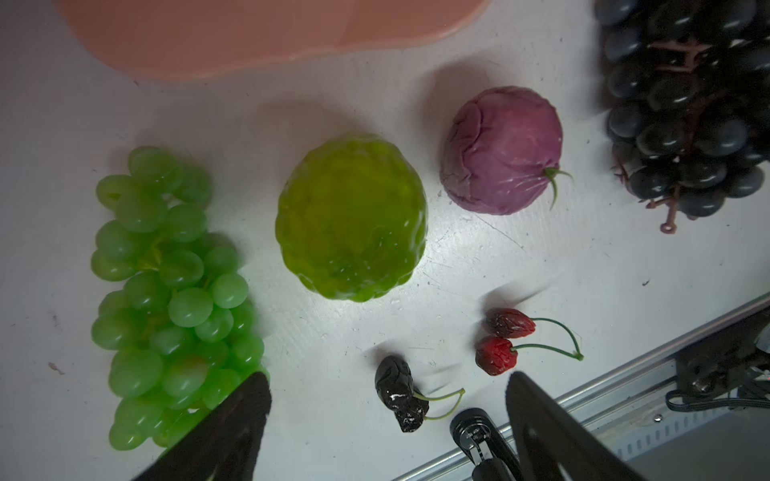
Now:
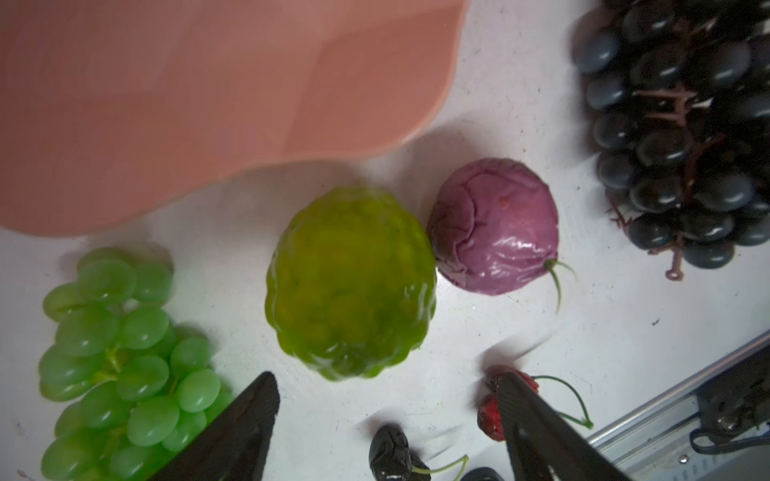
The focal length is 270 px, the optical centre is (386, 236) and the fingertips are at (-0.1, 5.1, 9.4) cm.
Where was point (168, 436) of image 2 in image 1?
[202, 324]
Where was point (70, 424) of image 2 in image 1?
[113, 305]
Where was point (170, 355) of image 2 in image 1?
[205, 256]
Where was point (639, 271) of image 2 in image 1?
[635, 230]
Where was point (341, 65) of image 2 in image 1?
out of view
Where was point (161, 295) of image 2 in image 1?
[202, 196]
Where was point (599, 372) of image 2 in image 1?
[590, 326]
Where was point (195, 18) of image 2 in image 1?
out of view
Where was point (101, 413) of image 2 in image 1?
[142, 298]
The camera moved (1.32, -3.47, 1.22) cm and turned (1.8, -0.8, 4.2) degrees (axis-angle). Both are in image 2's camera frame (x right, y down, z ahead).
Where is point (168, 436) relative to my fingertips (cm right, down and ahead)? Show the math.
Match in image 1: (202, 324)
Lens distortion: small
Corrected for the turn = (202, 324) rotated by (-1.8, 0.8, -4.2) degrees = (213, 346)
Parallax in y = 346 - 436 = -90 px
Pixels from centre = 346 - 236 = 110 px
Depth = (focal length * move down - pixels from centre * move ahead) / parallax = (270 * (-3.47) - 110 * 1.22) / (-90) = (-936.9 - 134.2) / (-90) = -1071.1 / (-90) = 11.9 cm
Right of the camera ~ -9.7 cm
Down from the camera ~ 8.3 cm
Offset = (right, down, depth) - fingertips = (-9.7, 8.3, 11.9) - (-0.1, 5.1, 9.4) = (-9.6, 3.2, 2.5) cm
Between the fingers? no
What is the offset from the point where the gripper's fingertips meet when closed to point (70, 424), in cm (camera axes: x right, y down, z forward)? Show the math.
Match in image 1: (113, 305)
Lens distortion: small
Corrected for the turn = (113, 305) rotated by (-1.8, 0.8, -4.2) degrees = (124, 333)
Parallax in y = 333 - 424 = -91 px
Pixels from centre = 333 - 236 = 97 px
Depth = (focal length * move down - pixels from centre * move ahead) / parallax = (270 * (-3.47) - 97 * 1.22) / (-91) = (-936.9 - 118.34) / (-91) = -1055.24 / (-91) = 11.6 cm
Right of the camera ~ -13.6 cm
Down from the camera ~ 7.6 cm
Offset = (right, down, depth) - fingertips = (-13.6, 7.6, 11.6) - (-0.1, 5.1, 9.4) = (-13.5, 2.5, 2.2) cm
Between the fingers? no
